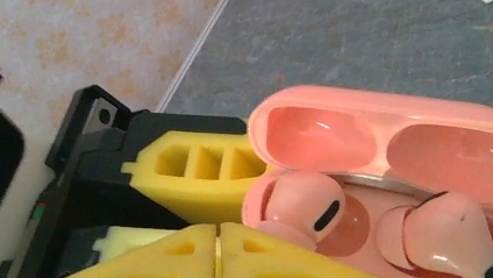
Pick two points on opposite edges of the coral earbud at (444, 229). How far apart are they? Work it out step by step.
Actual size ≈ 1.5 cm
Endpoints: (435, 270), (454, 193)
Size in pixels = √((454 − 435)² + (270 − 193)²) = 79 px
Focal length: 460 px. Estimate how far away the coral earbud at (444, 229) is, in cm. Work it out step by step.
Distance from the camera = focal length × actual size / size in pixels = 460 × 1.5 / 79 = 8.7 cm
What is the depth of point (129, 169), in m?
0.137
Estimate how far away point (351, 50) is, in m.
0.493
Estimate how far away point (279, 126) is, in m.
0.108
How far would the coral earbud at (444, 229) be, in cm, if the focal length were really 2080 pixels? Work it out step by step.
Distance from the camera = focal length × actual size / size in pixels = 2080 × 1.5 / 79 = 39.5 cm
